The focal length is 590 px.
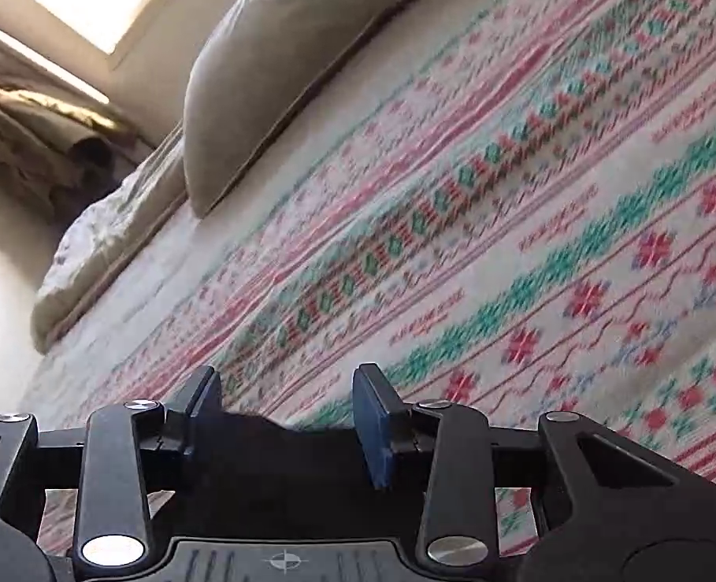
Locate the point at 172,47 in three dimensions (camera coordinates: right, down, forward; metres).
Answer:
(-0.741, -0.987, 2.161)

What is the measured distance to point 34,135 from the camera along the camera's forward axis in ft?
6.484

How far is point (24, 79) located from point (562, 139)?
246.6 centimetres

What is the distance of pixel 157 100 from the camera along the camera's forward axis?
2.264m

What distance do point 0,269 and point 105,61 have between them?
97.9cm

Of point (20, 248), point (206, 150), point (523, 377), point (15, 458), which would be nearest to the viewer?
point (15, 458)

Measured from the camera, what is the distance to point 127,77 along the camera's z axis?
221.3 centimetres

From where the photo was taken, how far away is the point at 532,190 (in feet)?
0.805

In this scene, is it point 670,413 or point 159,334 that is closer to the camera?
point 670,413

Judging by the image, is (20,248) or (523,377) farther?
(20,248)

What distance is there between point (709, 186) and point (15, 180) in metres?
2.457

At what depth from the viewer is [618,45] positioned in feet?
0.821

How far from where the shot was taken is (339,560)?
5.6cm

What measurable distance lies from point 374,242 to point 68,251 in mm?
1279

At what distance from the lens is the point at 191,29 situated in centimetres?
212.7

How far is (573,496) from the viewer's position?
0.225ft

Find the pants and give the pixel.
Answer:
[255,430]

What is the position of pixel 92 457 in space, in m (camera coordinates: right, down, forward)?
(-0.037, 0.024, 0.075)
